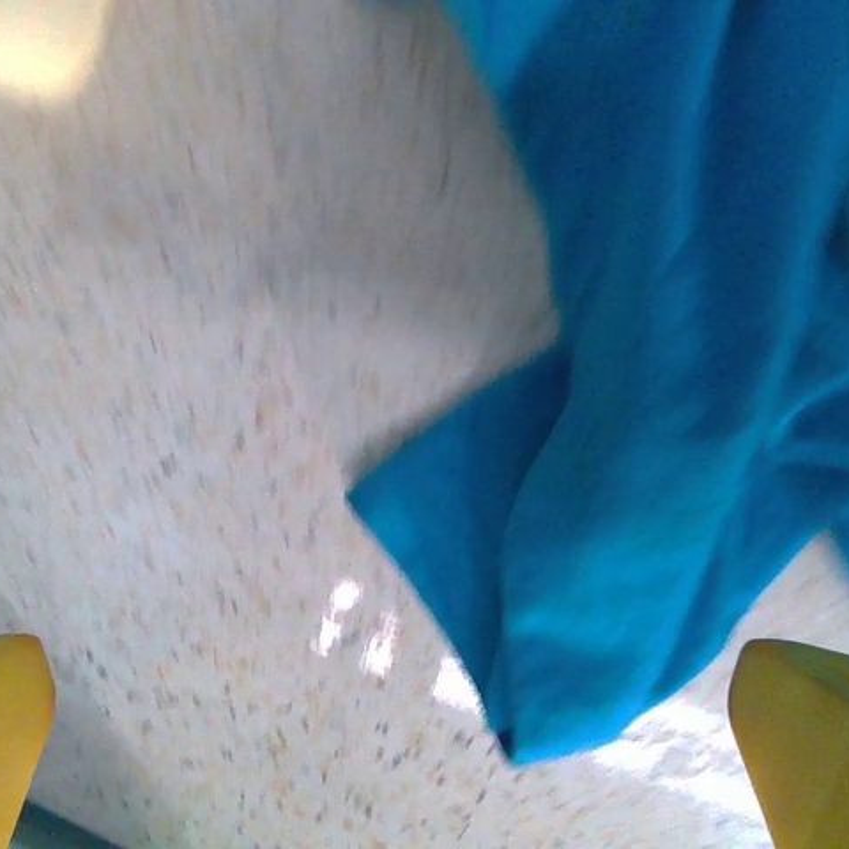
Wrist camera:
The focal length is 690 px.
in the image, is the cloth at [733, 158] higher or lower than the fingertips In the image, the cloth at [733, 158] appears higher than the fingertips.
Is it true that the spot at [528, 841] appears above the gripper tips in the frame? No.
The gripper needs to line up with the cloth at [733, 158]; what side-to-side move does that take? It's 7.7 centimeters right.
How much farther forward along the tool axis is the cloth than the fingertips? 9.7 centimeters in the pointing direction.
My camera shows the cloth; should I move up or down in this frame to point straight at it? Up, in the camera frame.
